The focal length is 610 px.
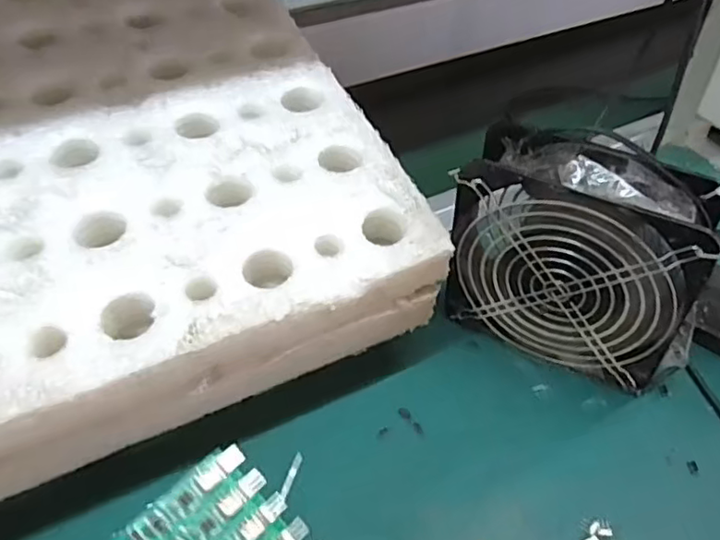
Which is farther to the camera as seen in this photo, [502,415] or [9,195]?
[502,415]

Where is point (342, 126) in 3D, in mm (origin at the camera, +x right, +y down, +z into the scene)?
(-10, -93, 395)

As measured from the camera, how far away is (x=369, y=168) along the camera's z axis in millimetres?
373

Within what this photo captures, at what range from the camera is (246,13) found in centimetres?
46.9

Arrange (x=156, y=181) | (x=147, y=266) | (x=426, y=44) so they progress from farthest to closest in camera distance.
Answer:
(x=426, y=44)
(x=156, y=181)
(x=147, y=266)

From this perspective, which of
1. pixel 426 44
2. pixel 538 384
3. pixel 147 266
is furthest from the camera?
pixel 426 44

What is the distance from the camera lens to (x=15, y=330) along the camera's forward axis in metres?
0.302

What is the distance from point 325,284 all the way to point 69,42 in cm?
26.8

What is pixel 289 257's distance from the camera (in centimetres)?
33.6

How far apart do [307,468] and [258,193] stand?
0.164 m

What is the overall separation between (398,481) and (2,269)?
0.243 meters

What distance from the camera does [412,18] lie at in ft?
2.207

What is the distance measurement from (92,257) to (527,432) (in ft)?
0.911

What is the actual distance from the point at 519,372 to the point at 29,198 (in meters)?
0.316

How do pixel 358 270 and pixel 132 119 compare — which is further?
pixel 132 119

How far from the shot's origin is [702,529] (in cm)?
34.3

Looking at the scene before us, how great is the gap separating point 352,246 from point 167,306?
10.0cm

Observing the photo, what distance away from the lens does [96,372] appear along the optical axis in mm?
290

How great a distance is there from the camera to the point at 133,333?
0.304 m

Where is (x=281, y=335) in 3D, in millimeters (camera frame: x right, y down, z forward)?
(-40, 34, 322)

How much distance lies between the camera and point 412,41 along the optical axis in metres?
0.685

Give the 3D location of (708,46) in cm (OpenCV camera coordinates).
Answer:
(32.0, -20.5, 51.9)

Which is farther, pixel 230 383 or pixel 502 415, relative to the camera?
pixel 502 415
